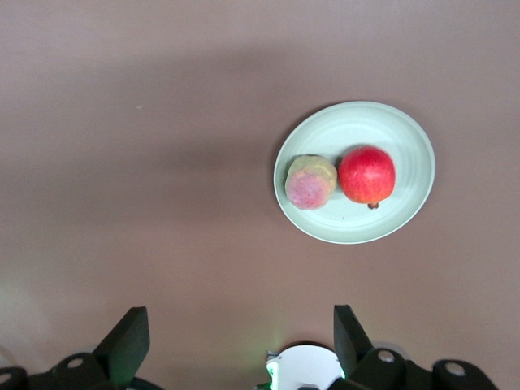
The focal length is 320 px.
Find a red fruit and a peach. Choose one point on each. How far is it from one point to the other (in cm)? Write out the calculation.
Red fruit: at (367, 175), depth ≈ 41.3 cm
Peach: at (310, 180), depth ≈ 42.9 cm
Gap across the image ≈ 7.3 cm
Depth gap = 42.9 - 41.3 = 1.6 cm
Straight-line distance = sqrt(gap across the image^2 + depth gap^2) = sqrt(7.3^2 + 1.6^2) = 7.5 cm
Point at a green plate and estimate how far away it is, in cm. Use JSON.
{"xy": [357, 120], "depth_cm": 43.5}
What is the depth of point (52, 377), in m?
0.098
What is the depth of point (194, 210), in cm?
54.3
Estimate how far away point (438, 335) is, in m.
0.614
